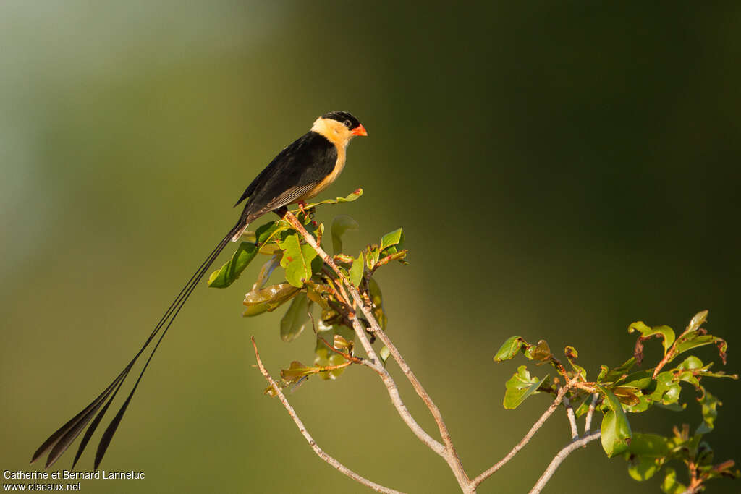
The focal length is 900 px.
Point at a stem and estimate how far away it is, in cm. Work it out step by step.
Location: (526, 435)
Opposite edges: (477, 486), (577, 376)
Apparent size = √((577 - 477)² + (486 - 376)²) = 149 px
Real size ≈ 10.0 cm
Distance from the camera = focal length · real size / apparent size = 900 · 10.0 / 149 = 60.4 cm
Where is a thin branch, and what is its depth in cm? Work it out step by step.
Location: (399, 398)
Opposite edges: (351, 318), (441, 456)
Apparent size = √((441 - 351)² + (456 - 318)²) = 165 px
Real size ≈ 11.5 cm
Distance from the camera = focal length · real size / apparent size = 900 · 11.5 / 165 = 62.7 cm
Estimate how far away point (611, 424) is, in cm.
58.1
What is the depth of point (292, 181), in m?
0.922
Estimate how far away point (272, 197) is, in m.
0.887
